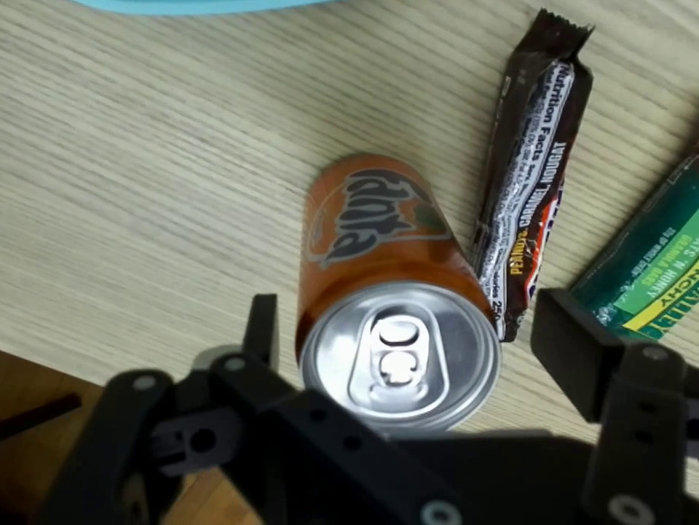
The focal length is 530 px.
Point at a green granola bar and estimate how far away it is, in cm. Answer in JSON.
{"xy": [674, 262], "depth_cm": 21.5}
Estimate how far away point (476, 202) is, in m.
0.228
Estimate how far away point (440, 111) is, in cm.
21.3
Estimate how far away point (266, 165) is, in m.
0.226
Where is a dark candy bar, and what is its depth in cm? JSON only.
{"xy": [529, 182], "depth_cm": 20.0}
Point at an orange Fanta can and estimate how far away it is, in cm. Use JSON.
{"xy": [376, 219], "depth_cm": 16.5}
